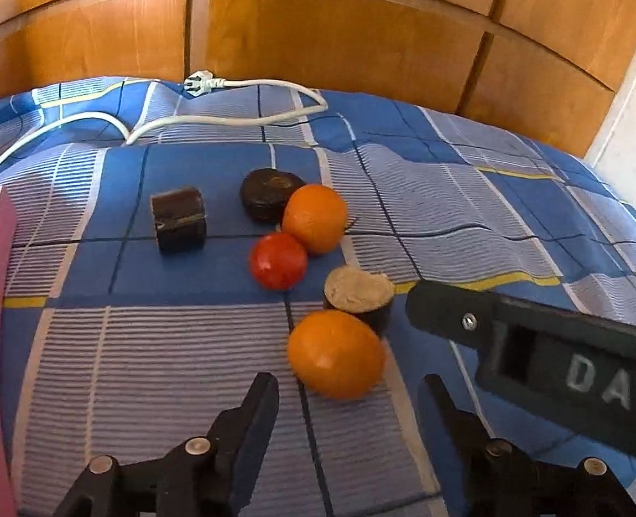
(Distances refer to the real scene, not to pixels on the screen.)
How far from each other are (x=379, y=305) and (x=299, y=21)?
35.8cm

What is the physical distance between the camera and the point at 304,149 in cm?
26.2

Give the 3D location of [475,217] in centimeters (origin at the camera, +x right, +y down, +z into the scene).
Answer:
(12.3, -3.4, 24.6)

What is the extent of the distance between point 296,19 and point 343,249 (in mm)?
308

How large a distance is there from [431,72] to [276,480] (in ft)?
1.583

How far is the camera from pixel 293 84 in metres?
0.332

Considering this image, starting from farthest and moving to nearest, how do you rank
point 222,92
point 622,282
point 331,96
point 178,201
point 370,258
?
1. point 331,96
2. point 222,92
3. point 622,282
4. point 370,258
5. point 178,201

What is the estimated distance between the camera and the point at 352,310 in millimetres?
138

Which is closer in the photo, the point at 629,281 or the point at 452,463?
the point at 452,463

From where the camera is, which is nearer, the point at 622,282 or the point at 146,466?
the point at 146,466

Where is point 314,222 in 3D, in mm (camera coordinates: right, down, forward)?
(-2, -18, 172)

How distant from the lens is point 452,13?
0.338m

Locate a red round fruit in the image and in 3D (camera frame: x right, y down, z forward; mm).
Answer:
(277, 259), at (-19, 1, 160)

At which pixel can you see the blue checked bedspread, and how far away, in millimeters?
(460, 215), 244 millimeters

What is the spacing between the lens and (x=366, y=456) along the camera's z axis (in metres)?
0.112

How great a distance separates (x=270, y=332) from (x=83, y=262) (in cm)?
11.7

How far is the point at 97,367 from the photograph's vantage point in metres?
0.121

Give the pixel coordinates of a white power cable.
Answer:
(237, 121)

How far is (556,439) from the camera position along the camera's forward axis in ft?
0.383

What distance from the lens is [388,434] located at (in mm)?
120
